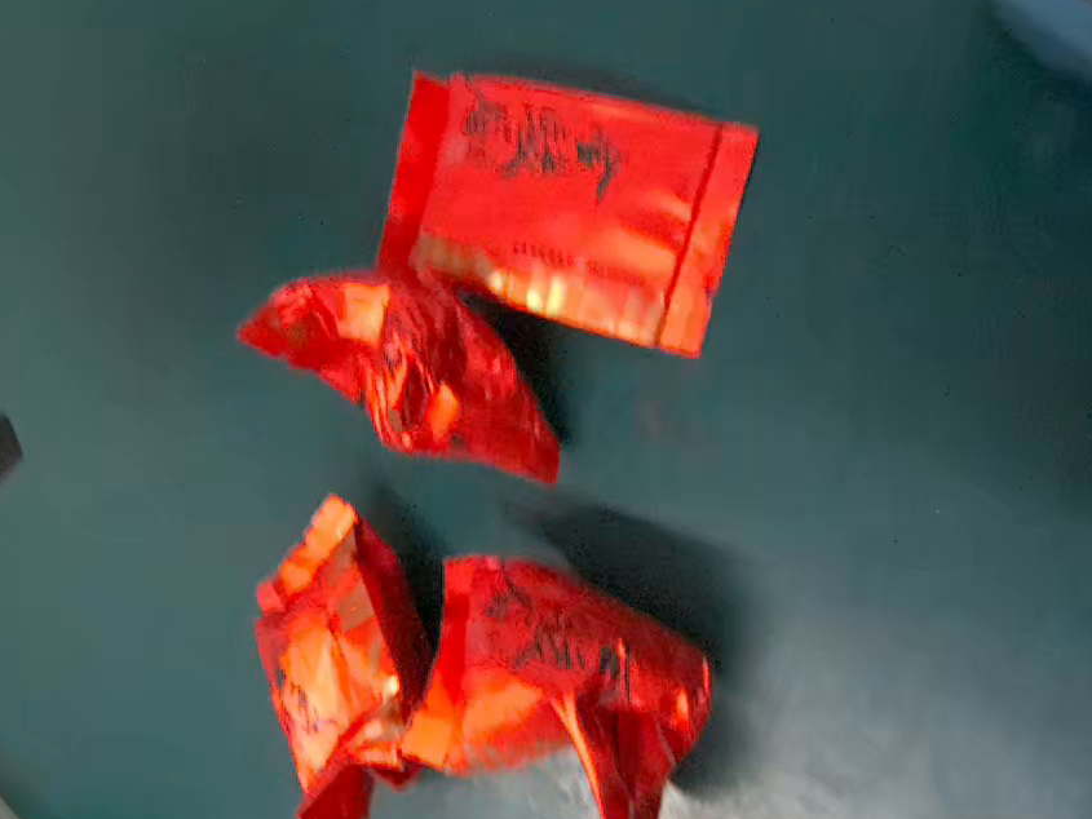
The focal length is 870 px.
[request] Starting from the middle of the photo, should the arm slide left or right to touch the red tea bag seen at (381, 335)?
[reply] left
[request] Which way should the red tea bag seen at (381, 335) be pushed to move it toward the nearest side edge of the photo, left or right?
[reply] left
